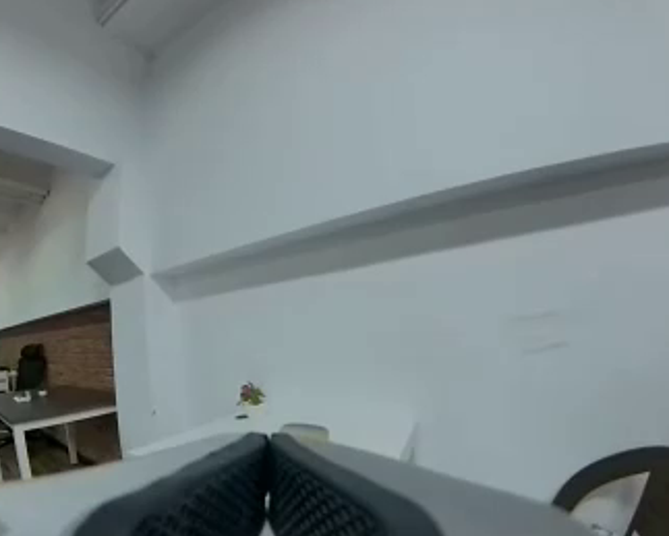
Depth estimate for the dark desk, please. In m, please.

1.29 m.

